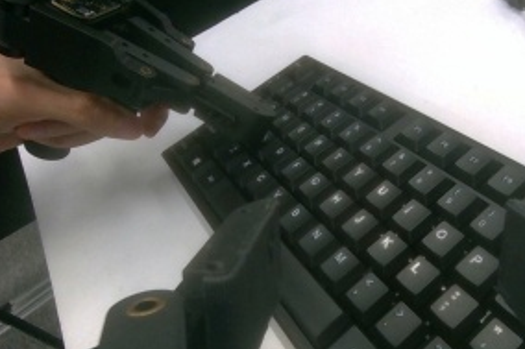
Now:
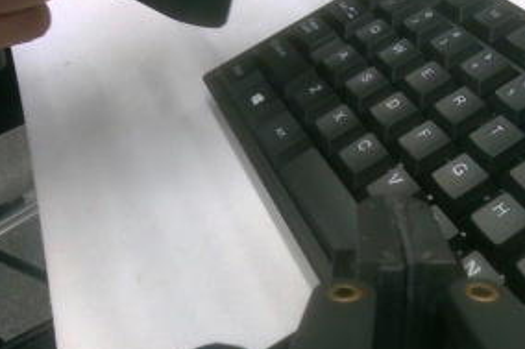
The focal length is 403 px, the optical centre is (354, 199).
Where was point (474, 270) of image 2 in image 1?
[318, 234]
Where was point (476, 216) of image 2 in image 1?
[321, 205]
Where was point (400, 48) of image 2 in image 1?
[286, 117]
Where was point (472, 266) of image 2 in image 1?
[317, 232]
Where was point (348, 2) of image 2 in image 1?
[258, 93]
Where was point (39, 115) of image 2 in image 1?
[44, 198]
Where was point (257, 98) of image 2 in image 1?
[196, 161]
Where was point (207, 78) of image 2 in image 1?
[164, 154]
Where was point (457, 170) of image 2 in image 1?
[313, 182]
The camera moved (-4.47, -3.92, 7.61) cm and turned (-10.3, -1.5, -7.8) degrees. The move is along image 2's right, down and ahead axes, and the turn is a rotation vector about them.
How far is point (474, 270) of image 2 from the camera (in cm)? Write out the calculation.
Match in image 1: (318, 234)
Lens distortion: small
Corrected for the turn = (318, 234) rotated by (10.3, 1.5, 7.8) degrees = (329, 157)
Parallax in x = 329 − 474 = -145 px
Pixels from centre = 329 − 354 = -25 px
Depth = (focal length × move right − pixels from centre × move ahead) ÷ parallax = (403 × (-4.47) − (-25) × 7.61) ÷ (-145) = (-1801.41 − (-190.25)) ÷ (-145) = -1611.16 ÷ (-145) = 11.1 cm
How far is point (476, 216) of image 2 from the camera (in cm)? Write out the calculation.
Match in image 1: (321, 205)
Lens distortion: small
Corrected for the turn = (321, 205) rotated by (10.3, 1.5, 7.8) degrees = (336, 128)
Parallax in x = 336 − 476 = -140 px
Pixels from centre = 336 − 354 = -18 px
Depth = (focal length × move right − pixels from centre × move ahead) ÷ parallax = (403 × (-4.47) − (-18) × 7.61) ÷ (-140) = (-1801.41 − (-136.98)) ÷ (-140) = -1664.43 ÷ (-140) = 11.9 cm
